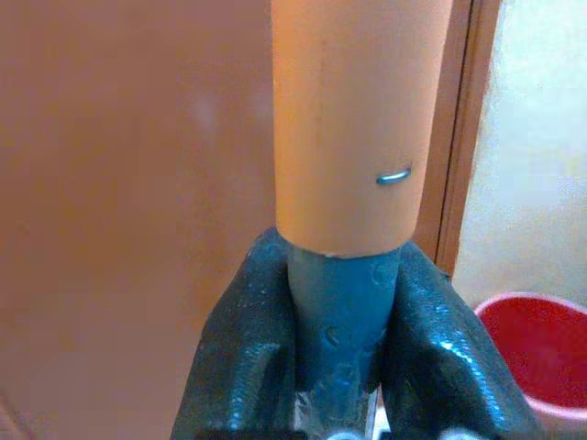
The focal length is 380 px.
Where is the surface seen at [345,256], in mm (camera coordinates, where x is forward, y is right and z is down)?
(58, 7, 6)

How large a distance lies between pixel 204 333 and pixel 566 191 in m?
0.849

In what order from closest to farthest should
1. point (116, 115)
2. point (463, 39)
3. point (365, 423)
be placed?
1. point (365, 423)
2. point (116, 115)
3. point (463, 39)

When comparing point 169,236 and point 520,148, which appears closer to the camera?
point 169,236

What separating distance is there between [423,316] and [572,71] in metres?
0.725

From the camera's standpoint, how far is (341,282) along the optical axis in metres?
0.060

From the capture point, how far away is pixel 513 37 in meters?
0.544

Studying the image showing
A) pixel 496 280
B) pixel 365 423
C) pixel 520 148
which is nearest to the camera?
pixel 365 423

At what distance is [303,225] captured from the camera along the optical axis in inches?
2.28

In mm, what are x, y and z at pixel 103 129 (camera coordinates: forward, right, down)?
(439, -236, -107)

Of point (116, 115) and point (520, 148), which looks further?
point (520, 148)

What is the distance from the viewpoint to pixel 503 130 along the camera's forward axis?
0.613 meters

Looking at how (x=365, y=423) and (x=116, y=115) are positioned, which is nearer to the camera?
(x=365, y=423)

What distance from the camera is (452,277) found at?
0.742 metres

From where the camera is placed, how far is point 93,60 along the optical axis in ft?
1.324

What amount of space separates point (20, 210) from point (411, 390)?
0.535 meters

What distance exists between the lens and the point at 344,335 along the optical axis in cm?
6.6

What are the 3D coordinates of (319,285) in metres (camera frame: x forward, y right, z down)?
(0.061, 0.003, 0.011)

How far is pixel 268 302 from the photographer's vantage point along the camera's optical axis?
0.065 meters

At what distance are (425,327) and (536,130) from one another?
70.5 centimetres

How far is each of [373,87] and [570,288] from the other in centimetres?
106.0

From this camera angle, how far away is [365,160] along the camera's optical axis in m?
0.054

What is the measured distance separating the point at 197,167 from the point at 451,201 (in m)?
0.431
